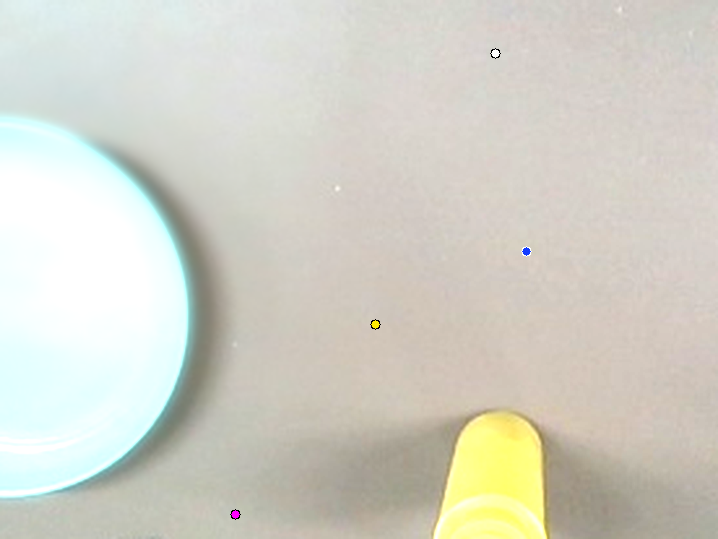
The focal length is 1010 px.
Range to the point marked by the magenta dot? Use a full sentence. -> From the viewpoint of this photo, the point marked by the magenta dot is 0.588 meters away.
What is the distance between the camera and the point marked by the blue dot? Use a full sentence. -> The z-distance from the camera to the point marked by the blue dot is 0.539 meters.
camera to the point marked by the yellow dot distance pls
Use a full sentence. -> From the viewpoint of this photo, the point marked by the yellow dot is 0.559 meters away.
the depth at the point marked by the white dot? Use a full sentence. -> In camera coordinates, the point marked by the white dot has a depth of 0.527 meters.
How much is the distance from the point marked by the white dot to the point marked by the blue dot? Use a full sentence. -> The real-world distance between the point marked by the white dot and the point marked by the blue dot is approximately 0.107 meters.
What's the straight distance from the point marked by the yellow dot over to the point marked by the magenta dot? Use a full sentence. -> The distance of the point marked by the yellow dot from the point marked by the magenta dot is about 0.134 meters.
